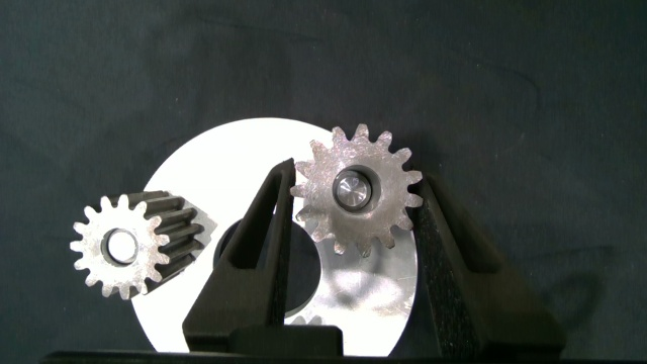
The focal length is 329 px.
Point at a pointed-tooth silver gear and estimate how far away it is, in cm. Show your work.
Location: (356, 218)
Endpoints: (312, 153), (402, 229)
Apparent span = sqrt((402 - 312)^2 + (229 - 153)^2) = 118 px
True span: about 3.7 cm
Depth = focal length * true span / apparent span = 329 * 3.7 / 118 = 10.3 cm
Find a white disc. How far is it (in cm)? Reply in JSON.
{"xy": [233, 152], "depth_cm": 14.9}
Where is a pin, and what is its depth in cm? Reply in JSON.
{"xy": [352, 189], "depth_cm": 11.2}
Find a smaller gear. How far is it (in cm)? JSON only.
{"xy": [119, 245], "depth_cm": 12.8}
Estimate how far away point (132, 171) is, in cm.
16.3
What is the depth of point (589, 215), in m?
0.151
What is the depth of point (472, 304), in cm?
7.1
